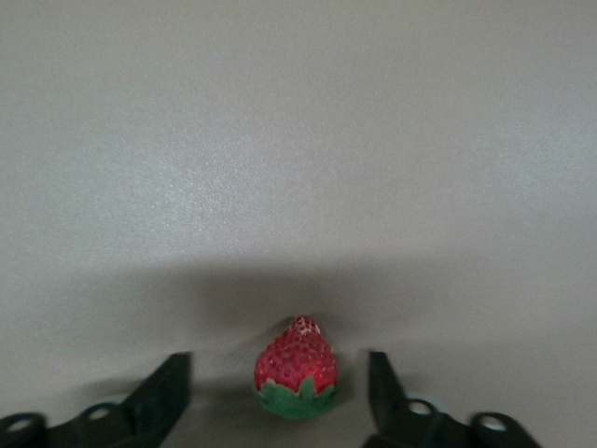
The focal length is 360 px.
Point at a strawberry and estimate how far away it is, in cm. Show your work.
Pixel: (295, 369)
Edge pixels: (265, 408), (329, 346)
Apparent size = √((329 - 265)² + (408 - 346)²) = 89 px
Real size ≈ 3.2 cm
Distance = focal length · real size / apparent size = 360 · 3.2 / 89 = 12.9 cm
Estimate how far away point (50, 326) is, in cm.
13.9
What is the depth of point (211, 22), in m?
0.154
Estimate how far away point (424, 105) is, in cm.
16.6
